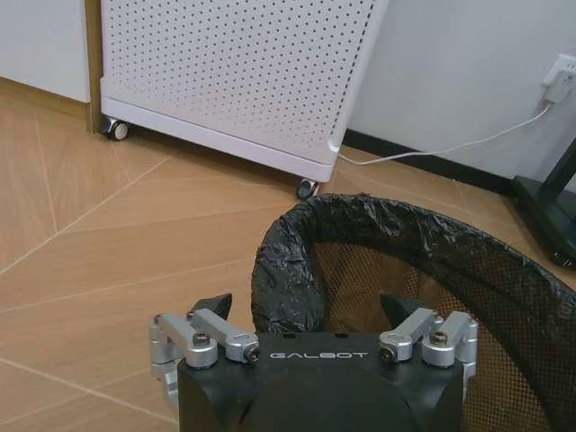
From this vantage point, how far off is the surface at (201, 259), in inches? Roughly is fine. about 23 inches
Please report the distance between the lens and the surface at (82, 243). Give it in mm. about 548 millimetres
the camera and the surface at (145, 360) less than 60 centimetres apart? yes
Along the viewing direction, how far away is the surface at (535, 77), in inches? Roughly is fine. about 40 inches
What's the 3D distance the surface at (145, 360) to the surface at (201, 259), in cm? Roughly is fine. about 20 centimetres
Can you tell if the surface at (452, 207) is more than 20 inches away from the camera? yes
